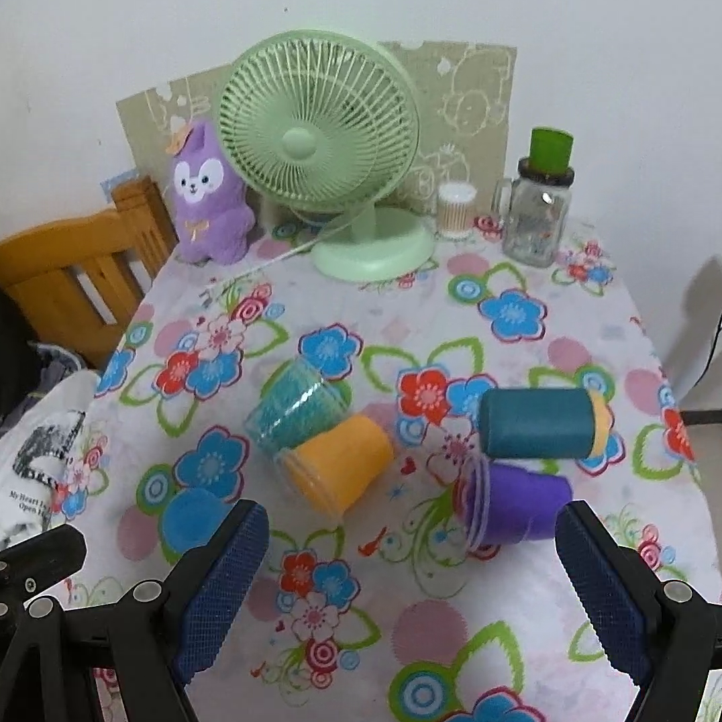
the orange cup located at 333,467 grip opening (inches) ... 2
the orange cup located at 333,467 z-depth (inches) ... 12
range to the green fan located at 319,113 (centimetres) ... 30
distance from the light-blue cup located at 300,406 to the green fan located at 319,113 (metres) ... 0.26
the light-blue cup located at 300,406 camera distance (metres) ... 0.34
